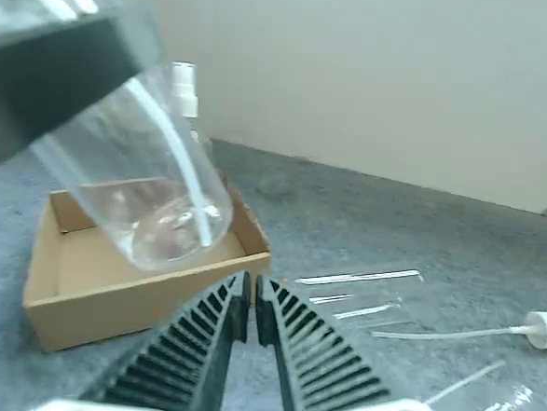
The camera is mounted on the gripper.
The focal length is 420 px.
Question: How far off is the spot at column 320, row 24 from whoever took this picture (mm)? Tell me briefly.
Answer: The spot at column 320, row 24 appears at a camera distance of 444 millimetres.

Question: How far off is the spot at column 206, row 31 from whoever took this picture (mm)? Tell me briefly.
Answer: The spot at column 206, row 31 appears at a camera distance of 521 millimetres.

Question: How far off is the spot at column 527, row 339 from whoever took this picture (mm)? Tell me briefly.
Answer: The spot at column 527, row 339 appears at a camera distance of 276 millimetres.

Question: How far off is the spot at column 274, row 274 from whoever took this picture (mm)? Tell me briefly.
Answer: The spot at column 274, row 274 appears at a camera distance of 335 millimetres.

